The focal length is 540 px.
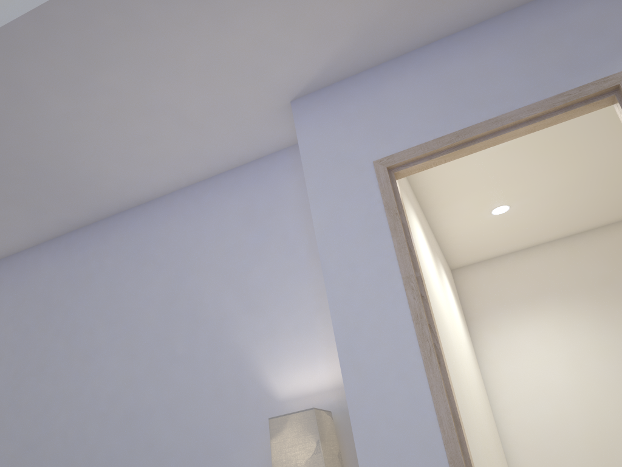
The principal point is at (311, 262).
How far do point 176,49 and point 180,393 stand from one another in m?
1.48

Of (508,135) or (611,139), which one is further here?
(611,139)

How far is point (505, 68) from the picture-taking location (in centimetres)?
205

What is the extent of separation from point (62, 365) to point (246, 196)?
1309mm

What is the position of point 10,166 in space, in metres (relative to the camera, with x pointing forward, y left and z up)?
(2.49, 1.39, 0.44)

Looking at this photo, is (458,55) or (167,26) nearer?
(167,26)

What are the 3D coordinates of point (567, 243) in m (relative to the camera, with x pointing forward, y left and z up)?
(4.45, -2.12, 0.16)

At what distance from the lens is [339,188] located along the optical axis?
7.09 feet

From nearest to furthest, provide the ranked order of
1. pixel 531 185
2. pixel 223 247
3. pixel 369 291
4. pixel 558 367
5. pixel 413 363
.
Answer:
pixel 413 363 < pixel 369 291 < pixel 223 247 < pixel 531 185 < pixel 558 367

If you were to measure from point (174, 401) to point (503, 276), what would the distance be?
3.12m

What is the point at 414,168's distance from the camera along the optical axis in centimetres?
212

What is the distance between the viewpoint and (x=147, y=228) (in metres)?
2.89

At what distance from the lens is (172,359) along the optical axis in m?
2.56

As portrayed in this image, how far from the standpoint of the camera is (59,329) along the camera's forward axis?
2.89 meters

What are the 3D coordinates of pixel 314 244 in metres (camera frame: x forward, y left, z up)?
(2.47, -0.02, 0.08)

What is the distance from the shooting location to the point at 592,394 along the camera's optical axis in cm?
404

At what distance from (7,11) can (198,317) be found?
4.70ft

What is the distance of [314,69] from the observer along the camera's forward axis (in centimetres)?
225

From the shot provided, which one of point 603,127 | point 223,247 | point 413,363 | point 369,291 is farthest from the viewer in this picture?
point 603,127

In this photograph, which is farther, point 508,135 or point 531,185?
point 531,185

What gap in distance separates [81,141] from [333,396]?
5.18 ft

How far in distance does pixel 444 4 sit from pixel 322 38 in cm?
48

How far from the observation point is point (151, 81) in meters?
2.16
